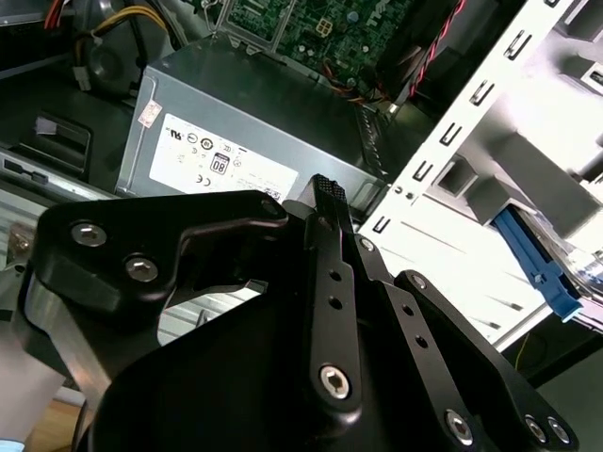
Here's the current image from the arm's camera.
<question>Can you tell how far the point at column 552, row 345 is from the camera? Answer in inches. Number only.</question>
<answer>65.3</answer>
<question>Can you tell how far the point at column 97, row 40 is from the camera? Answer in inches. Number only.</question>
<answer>10.4</answer>
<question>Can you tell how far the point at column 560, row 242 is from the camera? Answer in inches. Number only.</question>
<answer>12.6</answer>
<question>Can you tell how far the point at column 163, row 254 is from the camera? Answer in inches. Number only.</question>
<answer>3.1</answer>
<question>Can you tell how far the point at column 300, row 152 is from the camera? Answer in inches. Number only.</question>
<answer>8.0</answer>
